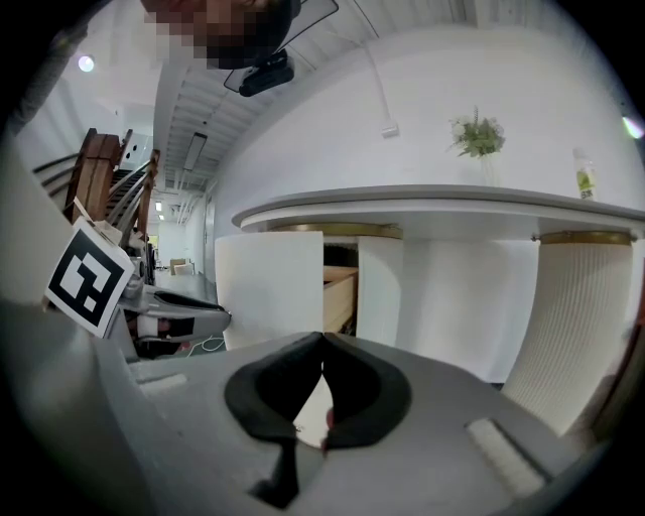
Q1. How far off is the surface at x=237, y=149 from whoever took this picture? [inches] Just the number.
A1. 75.2

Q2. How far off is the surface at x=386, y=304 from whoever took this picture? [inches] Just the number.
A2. 12.2

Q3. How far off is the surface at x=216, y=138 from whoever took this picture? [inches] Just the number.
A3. 74.3

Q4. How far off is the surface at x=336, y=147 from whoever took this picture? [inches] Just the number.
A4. 33.3

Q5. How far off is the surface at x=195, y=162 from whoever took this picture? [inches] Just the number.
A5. 78.0

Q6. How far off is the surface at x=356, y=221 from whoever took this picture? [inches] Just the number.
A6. 10.1

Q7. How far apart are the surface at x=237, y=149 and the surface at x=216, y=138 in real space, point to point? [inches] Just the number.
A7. 23.6

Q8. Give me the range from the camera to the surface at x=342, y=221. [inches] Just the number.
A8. 10.1

